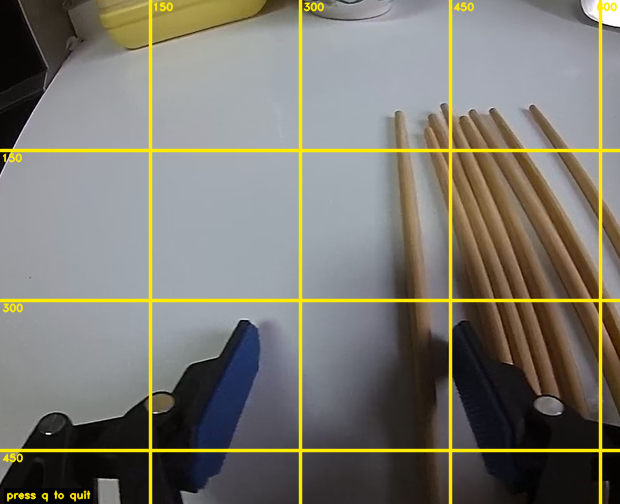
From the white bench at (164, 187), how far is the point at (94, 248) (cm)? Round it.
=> My estimate is 4 centimeters.
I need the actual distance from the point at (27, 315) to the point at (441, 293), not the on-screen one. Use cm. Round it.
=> Around 18 centimeters, point to point.
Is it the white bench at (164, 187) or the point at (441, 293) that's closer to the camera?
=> The point at (441, 293) is nearer.
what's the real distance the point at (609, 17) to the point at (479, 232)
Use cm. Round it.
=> Close to 32 centimeters.
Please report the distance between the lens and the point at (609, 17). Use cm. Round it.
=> The depth is 24 centimeters.
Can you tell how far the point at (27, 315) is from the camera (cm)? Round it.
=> Roughly 14 centimeters from the viewpoint.
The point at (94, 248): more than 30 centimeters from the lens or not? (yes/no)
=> No.
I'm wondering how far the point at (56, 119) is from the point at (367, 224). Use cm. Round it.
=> Roughly 23 centimeters.
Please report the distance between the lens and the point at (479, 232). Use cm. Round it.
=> 14 centimeters or so.
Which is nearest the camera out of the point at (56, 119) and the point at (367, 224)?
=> The point at (367, 224) is in front.
